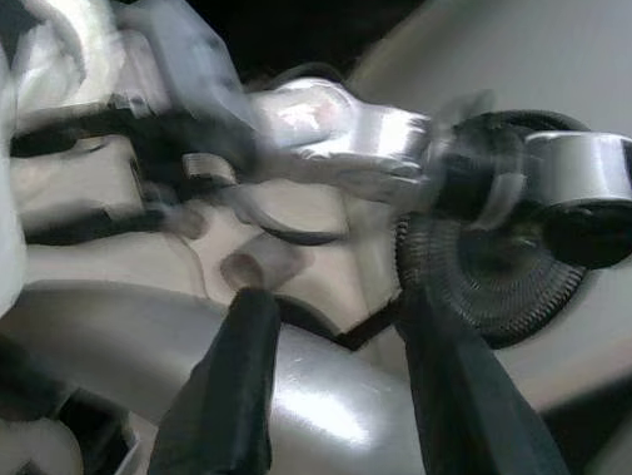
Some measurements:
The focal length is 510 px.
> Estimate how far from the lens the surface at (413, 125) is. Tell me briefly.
About 0.307 meters from the camera.
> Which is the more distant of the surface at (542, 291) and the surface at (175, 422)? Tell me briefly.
The surface at (542, 291), it's more distant.
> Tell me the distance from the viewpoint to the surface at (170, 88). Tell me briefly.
Depth: 0.245 meters.
